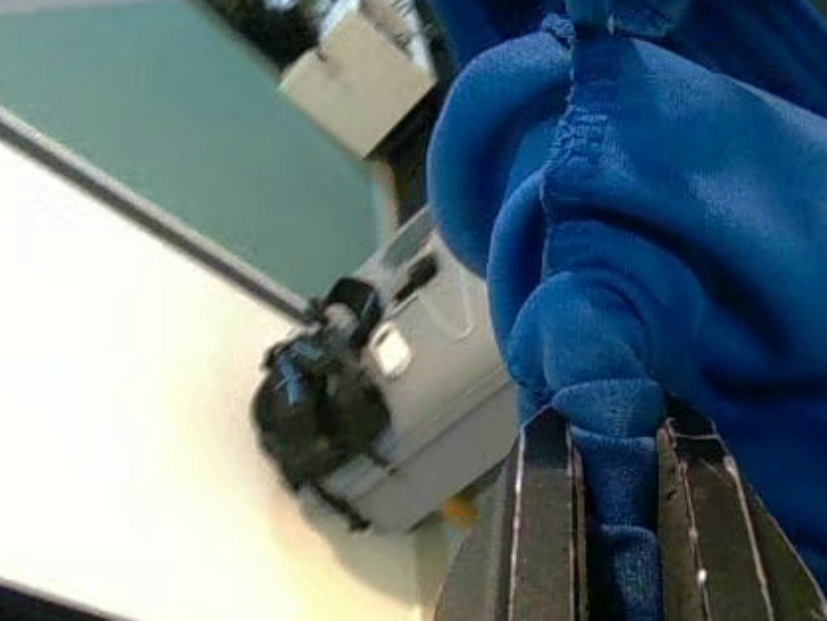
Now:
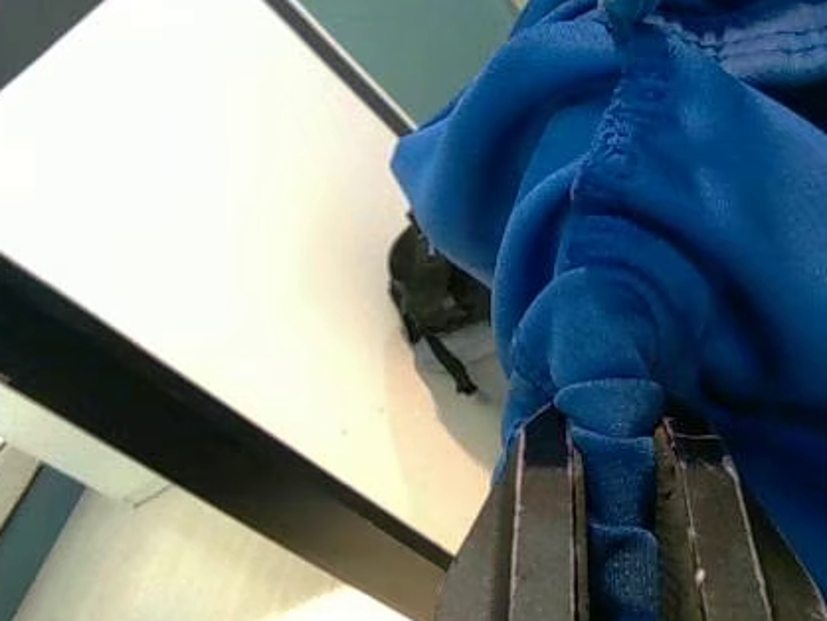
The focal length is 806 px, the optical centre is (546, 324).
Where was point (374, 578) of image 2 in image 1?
out of view
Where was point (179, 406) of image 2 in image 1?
out of view
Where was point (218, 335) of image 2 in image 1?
[83, 539]
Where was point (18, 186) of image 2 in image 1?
out of view
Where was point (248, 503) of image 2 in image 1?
out of view
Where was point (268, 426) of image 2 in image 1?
out of view
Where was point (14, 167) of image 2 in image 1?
out of view
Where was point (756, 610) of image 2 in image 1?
on the gripper
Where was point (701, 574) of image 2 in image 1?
on the gripper
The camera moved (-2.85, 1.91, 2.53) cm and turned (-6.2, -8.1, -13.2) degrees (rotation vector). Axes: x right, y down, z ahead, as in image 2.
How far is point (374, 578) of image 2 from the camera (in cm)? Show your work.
In image 1: out of view, so can't triangulate
Depth ≈ 111.5 cm
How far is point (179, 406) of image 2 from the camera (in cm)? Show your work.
In image 1: out of view, so can't triangulate
Depth ≈ 92.0 cm
